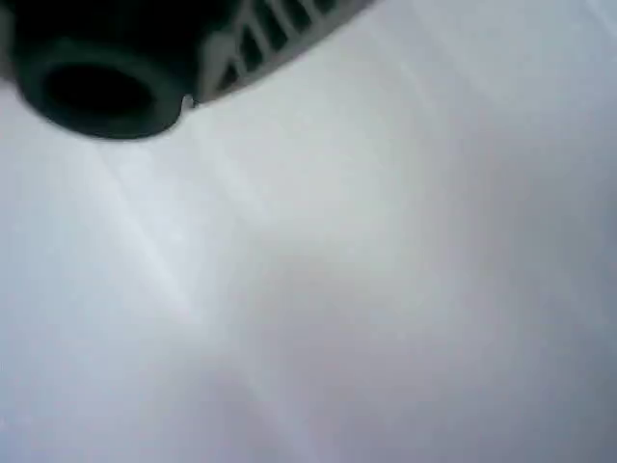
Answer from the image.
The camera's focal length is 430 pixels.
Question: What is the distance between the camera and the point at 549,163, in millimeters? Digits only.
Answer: 179

